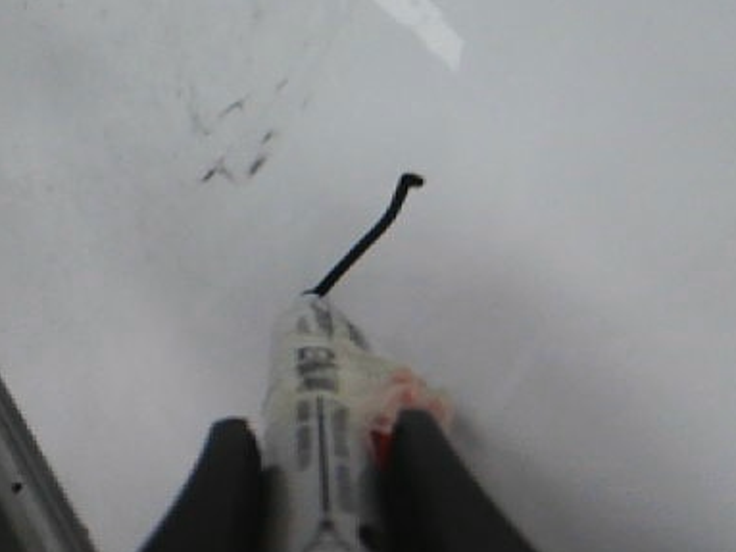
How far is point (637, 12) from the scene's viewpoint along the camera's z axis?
0.17m

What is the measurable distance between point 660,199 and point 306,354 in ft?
0.22

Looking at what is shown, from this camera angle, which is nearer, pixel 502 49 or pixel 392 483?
pixel 392 483

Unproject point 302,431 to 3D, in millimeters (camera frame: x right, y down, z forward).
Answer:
(-8, 19, 118)

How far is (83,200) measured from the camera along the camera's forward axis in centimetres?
23.9

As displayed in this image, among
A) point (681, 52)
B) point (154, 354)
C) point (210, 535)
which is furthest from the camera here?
point (154, 354)

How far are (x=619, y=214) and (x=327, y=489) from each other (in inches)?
3.41

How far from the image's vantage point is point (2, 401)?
255mm

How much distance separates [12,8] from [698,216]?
19.0 cm

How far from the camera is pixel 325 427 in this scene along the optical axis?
4.68 inches

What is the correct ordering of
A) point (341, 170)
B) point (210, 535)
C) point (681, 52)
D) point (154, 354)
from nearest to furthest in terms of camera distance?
1. point (210, 535)
2. point (681, 52)
3. point (341, 170)
4. point (154, 354)

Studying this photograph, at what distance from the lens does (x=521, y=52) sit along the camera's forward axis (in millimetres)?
176

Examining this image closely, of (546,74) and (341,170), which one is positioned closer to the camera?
(546,74)

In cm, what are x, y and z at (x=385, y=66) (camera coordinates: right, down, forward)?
(0.4, -4.3, 19.1)

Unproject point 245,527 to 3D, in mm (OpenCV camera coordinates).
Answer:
(-12, 23, 89)

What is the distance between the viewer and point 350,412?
12.5 cm

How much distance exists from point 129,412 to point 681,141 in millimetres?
143

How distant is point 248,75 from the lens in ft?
0.69

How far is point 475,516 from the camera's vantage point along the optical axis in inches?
3.55

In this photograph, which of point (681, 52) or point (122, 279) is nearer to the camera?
point (681, 52)

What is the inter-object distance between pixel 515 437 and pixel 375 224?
0.05m

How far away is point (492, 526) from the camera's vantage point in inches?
3.50

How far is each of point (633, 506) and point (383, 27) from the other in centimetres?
10.3
